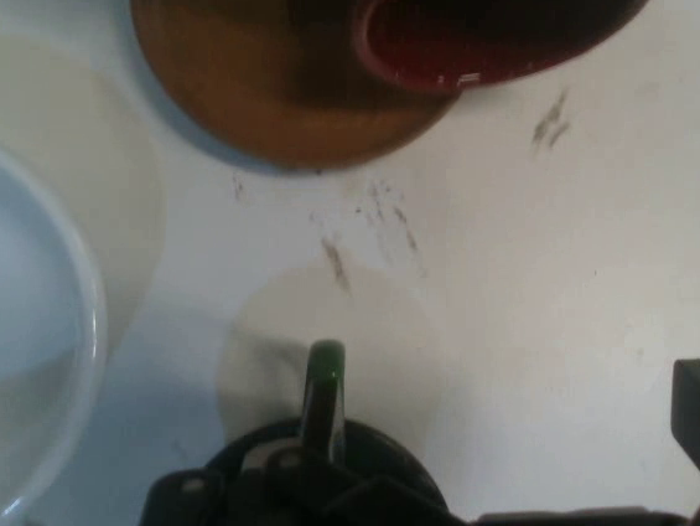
Checking: how far is the spot at [637, 478] from the spot at [213, 19]? I need it in m. No need to be exact.
Approx. 0.26 m.
Estimate the camera's range to the spot at [570, 47]. I need it in m. No need to be exact.
Approx. 0.28 m.
Estimate the camera's range to the spot at [607, 232]. I need it in m. No need to be exact.
Approx. 0.33 m.
